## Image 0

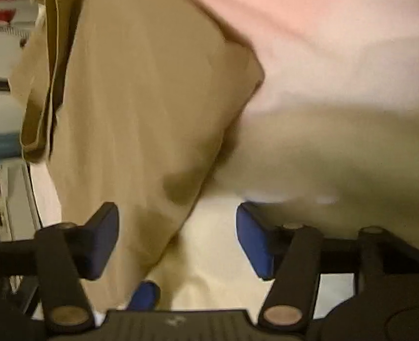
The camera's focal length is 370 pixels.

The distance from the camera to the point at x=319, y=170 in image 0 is 0.130 m.
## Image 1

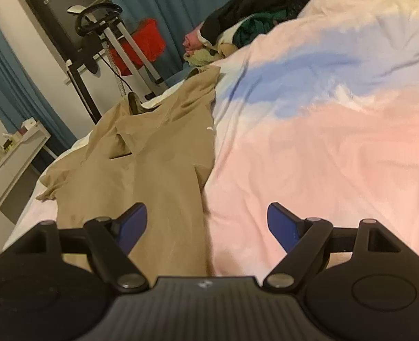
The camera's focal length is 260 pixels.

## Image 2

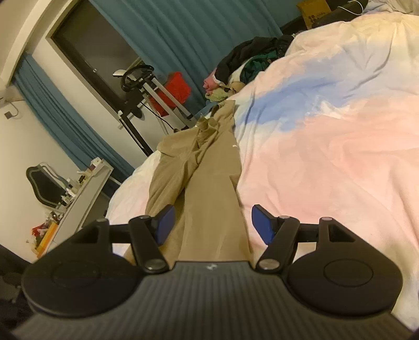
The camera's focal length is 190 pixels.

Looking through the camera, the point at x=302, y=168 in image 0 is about 0.137 m away.
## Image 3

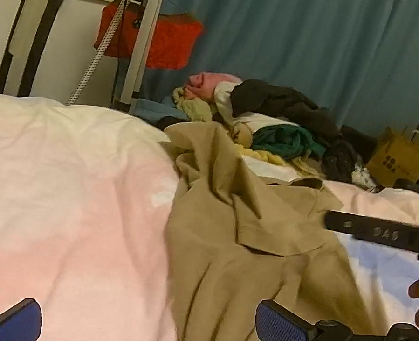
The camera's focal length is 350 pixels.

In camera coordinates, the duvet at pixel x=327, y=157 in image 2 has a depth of 0.243 m.
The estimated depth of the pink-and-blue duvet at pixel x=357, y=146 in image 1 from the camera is 0.237 m.
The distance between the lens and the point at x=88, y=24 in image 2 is 1.288 m.
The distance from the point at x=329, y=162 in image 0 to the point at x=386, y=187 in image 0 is 0.025 m.
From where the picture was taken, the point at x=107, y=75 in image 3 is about 1.464 m away.
